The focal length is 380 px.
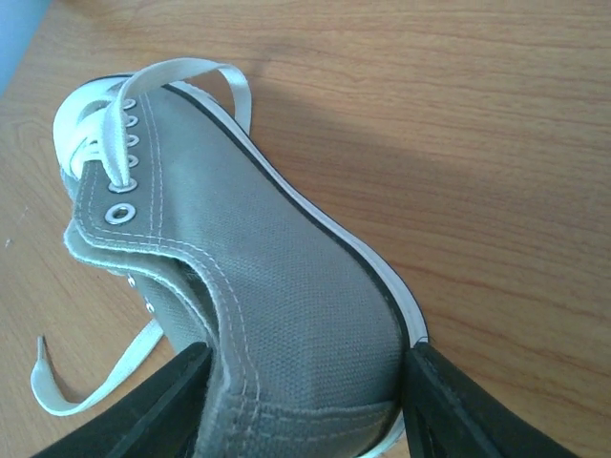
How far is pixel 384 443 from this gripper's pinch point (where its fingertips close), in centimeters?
3.3

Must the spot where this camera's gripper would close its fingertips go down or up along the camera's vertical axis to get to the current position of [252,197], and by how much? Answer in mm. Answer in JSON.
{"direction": "up", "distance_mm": 43}

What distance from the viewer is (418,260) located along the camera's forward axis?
0.415 ft

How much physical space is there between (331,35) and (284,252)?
129 mm

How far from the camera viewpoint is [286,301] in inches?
3.31

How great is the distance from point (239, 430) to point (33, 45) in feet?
1.80

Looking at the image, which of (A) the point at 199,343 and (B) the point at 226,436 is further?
(A) the point at 199,343

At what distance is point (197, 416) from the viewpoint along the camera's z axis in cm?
7.5

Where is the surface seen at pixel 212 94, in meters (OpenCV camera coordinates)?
(-0.054, -0.077, 0.216)

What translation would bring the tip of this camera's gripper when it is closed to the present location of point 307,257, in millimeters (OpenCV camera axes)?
(-1, -26, 3)

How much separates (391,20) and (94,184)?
0.14 m

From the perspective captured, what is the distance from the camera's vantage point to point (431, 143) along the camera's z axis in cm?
13.6

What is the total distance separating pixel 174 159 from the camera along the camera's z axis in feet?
0.41

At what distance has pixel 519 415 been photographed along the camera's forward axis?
100 millimetres

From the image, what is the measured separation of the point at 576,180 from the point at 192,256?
0.360ft

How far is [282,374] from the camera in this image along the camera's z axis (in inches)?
2.83

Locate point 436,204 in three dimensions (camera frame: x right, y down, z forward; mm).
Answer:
(45, -8, 128)

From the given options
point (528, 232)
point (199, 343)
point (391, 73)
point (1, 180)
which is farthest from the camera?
point (1, 180)

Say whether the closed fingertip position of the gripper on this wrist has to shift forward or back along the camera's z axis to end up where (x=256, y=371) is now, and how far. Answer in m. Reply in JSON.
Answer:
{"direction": "back", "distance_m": 0.025}

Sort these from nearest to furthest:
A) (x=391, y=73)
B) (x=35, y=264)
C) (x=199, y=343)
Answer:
(x=199, y=343), (x=391, y=73), (x=35, y=264)

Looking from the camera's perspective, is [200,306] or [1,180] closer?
[200,306]

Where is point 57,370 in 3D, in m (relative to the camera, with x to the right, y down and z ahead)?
(-0.150, 0.086, 0.224)

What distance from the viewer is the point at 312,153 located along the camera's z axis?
164 millimetres

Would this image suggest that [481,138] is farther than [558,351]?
Yes

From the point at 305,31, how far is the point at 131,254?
5.80 inches

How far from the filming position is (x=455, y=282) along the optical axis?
118 mm

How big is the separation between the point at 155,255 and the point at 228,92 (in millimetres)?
139
